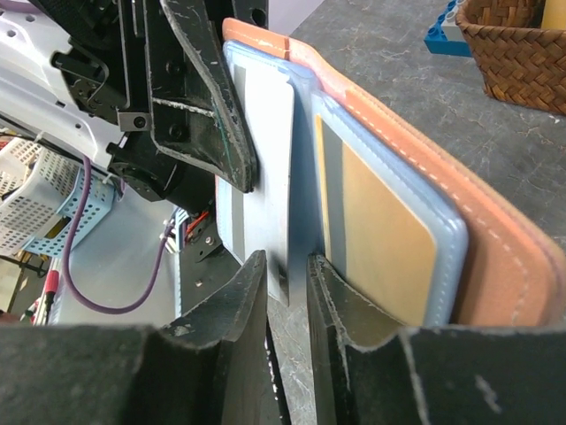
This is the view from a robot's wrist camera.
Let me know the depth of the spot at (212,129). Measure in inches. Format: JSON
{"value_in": 6.5}

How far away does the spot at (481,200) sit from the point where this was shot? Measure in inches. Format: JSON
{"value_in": 2.7}

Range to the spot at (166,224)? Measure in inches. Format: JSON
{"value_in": 23.3}

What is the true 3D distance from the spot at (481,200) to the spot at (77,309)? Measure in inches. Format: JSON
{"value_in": 29.7}

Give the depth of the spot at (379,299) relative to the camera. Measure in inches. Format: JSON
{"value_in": 3.9}

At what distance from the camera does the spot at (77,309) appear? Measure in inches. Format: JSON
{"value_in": 26.9}

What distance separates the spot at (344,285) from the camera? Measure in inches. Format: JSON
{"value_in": 4.1}

